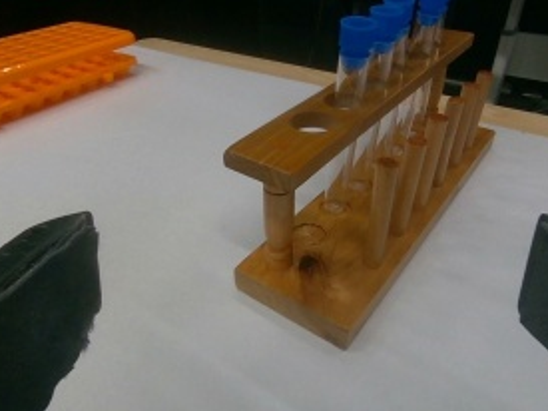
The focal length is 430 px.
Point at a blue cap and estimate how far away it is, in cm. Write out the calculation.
Position in the image: (357, 34)
Edges: (354, 58), (360, 17)
Span in the image = √((360 − 354)² + (58 − 17)²) = 41 px
Real span ≈ 1.9 cm
Distance = focal length × real span ÷ span in the image = 430 × 1.9 ÷ 41 = 19.9 cm
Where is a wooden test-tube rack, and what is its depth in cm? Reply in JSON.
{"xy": [307, 274], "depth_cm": 21.9}
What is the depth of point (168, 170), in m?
0.337
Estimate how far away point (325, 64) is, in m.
1.671
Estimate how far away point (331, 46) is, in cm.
165.4
